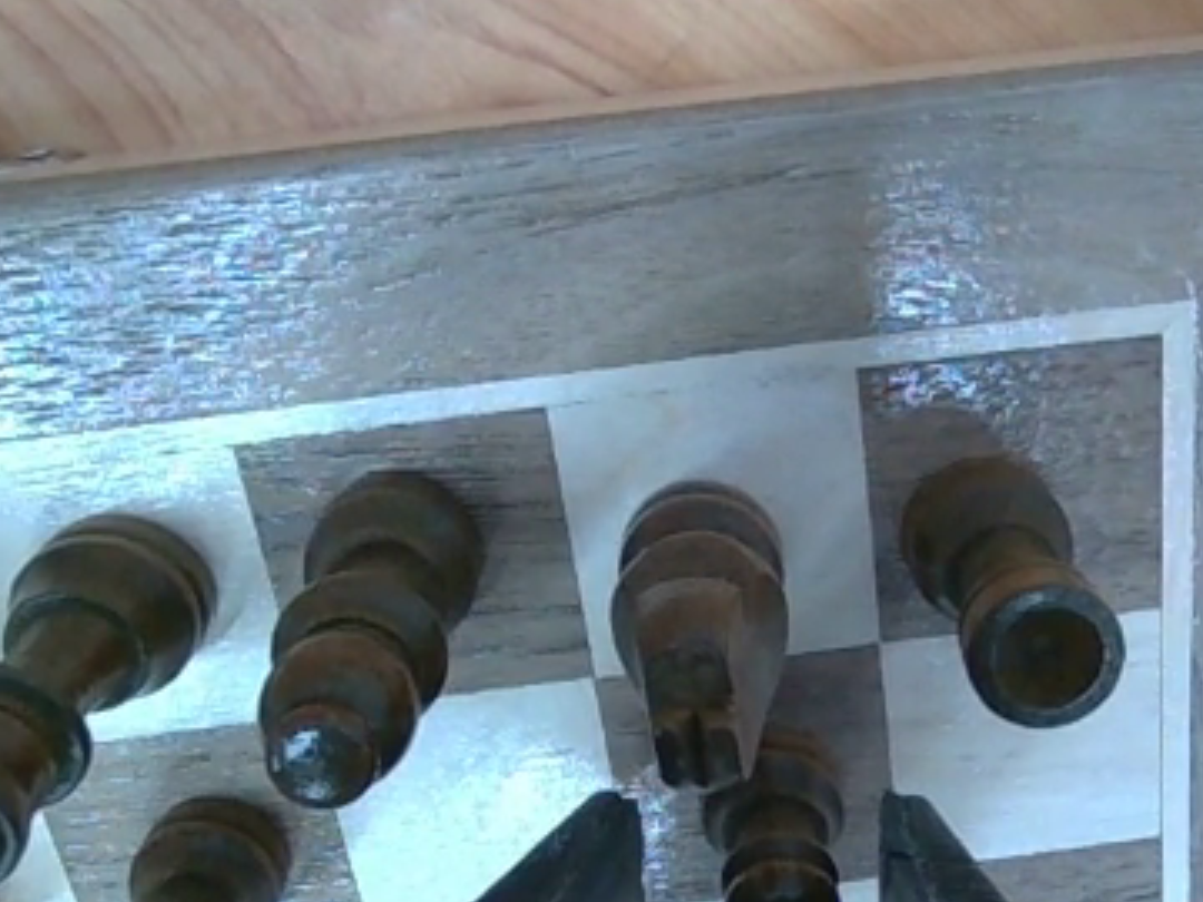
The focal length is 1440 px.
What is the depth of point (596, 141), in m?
0.13
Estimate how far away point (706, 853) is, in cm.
16.3
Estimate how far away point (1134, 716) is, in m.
0.16
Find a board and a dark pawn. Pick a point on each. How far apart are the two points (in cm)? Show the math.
Board: pixel (783, 295), depth ≈ 13.8 cm
Dark pawn: pixel (389, 569), depth ≈ 12.9 cm
Gap in the image plane ≈ 4.4 cm
Depth gap = 13.8 − 12.9 = 0.9 cm
Total distance = √(gap in the image plane² + depth gap²) = √(4.4² + 0.9²) = 4.5 cm
